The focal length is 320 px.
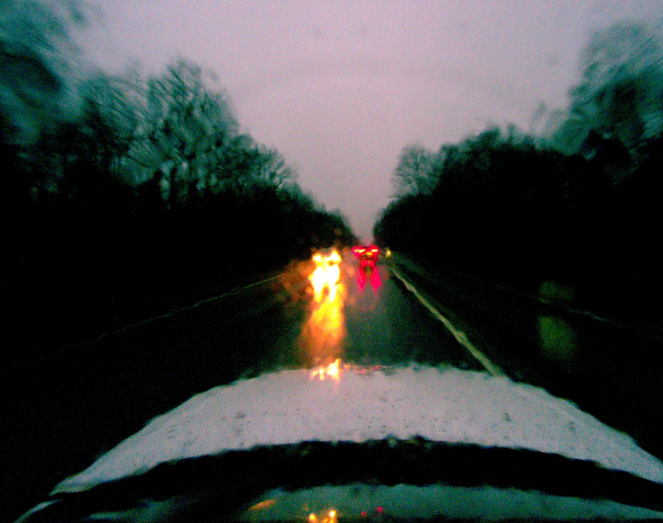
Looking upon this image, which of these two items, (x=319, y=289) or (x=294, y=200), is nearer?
(x=319, y=289)

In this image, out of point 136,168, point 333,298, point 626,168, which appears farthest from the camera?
point 136,168

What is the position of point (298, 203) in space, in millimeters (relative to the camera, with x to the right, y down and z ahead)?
(-4633, -8087, 46347)

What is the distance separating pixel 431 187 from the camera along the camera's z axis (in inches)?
1425

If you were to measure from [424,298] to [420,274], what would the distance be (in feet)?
26.7

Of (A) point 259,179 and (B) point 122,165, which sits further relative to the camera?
(A) point 259,179

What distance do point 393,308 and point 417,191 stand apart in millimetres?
41822

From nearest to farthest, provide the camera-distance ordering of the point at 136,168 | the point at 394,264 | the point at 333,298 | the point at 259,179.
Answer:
the point at 333,298, the point at 136,168, the point at 394,264, the point at 259,179

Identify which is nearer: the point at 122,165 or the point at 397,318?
the point at 397,318

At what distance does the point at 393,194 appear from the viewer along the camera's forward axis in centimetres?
4744

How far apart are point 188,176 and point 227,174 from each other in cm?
338

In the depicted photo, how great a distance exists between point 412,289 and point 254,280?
9188mm

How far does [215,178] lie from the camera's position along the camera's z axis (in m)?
30.8

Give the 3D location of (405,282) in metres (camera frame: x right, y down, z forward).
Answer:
(3.00, 0.84, 12.88)

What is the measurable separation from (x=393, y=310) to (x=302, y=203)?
40.2 metres

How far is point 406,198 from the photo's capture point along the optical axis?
47.5 meters

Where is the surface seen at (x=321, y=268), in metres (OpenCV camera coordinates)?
(-0.85, 0.60, 28.57)

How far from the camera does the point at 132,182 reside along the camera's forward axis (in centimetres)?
1466

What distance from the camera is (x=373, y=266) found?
25.5m

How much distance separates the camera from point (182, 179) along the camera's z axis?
86.4ft

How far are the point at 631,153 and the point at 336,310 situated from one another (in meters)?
10.9

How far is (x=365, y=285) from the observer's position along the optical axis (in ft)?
83.3

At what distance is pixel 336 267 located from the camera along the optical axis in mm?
28555
